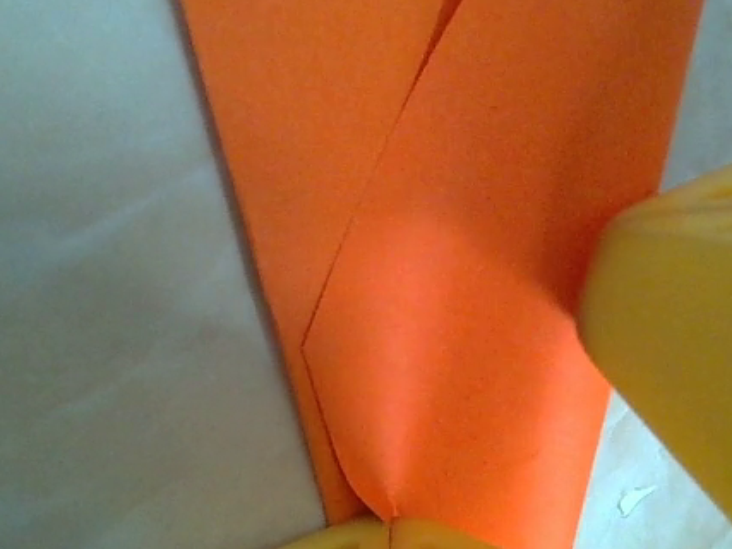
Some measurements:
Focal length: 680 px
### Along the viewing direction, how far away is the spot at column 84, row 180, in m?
0.057

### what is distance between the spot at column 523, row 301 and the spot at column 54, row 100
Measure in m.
0.060

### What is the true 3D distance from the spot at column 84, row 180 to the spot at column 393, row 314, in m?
0.037

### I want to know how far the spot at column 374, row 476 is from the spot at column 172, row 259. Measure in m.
0.039

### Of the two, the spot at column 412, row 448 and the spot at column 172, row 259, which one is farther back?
spot at column 412, row 448

